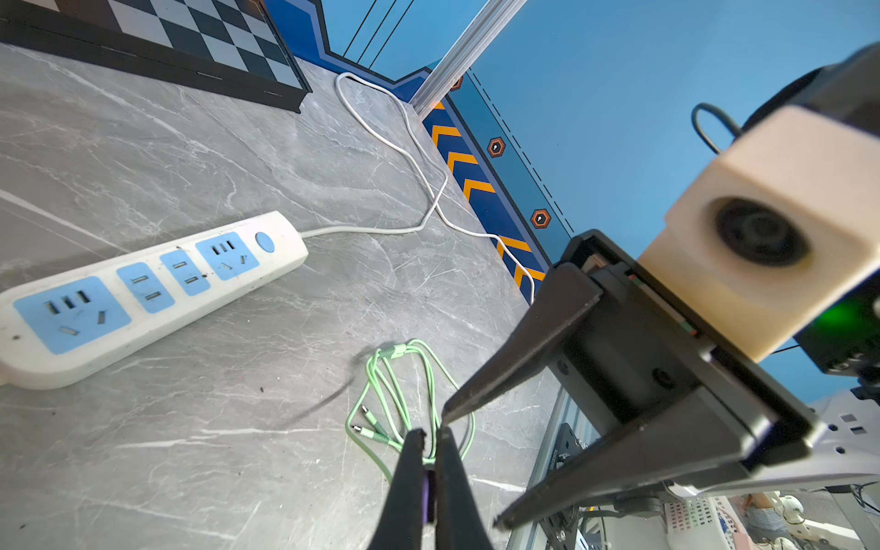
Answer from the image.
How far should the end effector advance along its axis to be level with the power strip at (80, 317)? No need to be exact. approximately 8cm
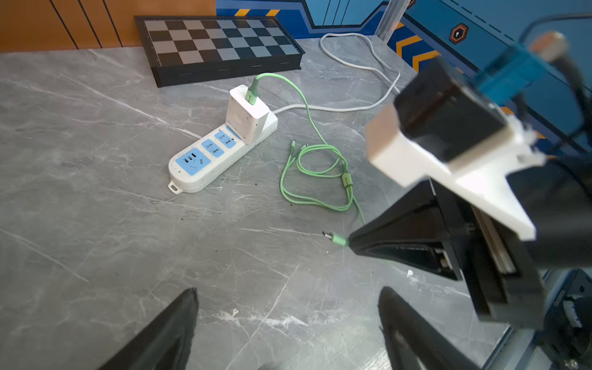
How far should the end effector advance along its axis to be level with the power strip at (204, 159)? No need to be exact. approximately 21cm
